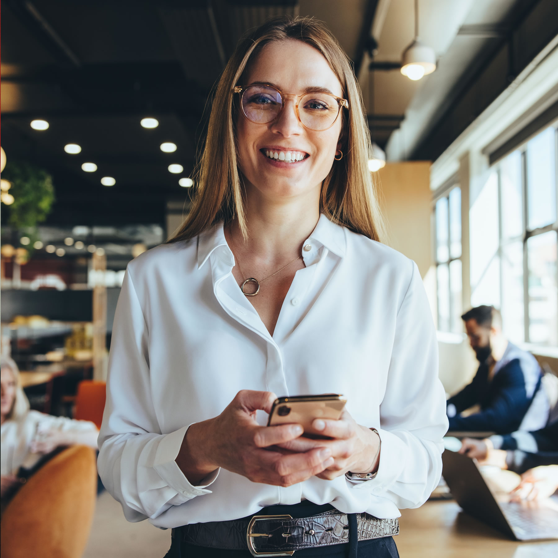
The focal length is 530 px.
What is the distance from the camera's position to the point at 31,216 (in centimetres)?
646

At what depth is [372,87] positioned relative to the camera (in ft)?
19.3

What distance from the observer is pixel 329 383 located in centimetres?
96

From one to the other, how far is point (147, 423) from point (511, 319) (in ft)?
22.4

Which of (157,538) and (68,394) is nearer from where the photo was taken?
(157,538)

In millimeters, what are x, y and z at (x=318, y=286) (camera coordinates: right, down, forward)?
(80, 16, 1068)

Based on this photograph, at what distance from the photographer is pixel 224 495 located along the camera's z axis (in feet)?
3.02

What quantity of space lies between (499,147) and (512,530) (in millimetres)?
6408

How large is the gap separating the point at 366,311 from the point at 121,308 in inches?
18.9

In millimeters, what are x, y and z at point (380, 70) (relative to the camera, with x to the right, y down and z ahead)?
(1042, -2142, 5488)

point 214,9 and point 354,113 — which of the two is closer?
point 354,113

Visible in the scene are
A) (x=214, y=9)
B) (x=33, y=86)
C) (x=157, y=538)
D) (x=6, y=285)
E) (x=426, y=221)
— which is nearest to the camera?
(x=157, y=538)

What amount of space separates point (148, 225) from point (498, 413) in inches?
353

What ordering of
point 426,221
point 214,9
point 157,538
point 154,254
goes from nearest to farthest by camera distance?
1. point 154,254
2. point 157,538
3. point 214,9
4. point 426,221

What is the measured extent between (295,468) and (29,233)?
7495 millimetres

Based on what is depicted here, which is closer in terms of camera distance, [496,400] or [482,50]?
[496,400]

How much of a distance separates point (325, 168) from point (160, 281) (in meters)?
0.40

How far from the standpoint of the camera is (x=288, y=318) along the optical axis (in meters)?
1.01

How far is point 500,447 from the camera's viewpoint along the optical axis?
2.73 metres

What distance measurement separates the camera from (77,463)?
2801 millimetres

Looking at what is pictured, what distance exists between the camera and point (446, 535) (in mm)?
1720

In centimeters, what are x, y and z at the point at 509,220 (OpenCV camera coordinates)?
(306, -78, 711)

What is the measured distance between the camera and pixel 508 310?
7.09m
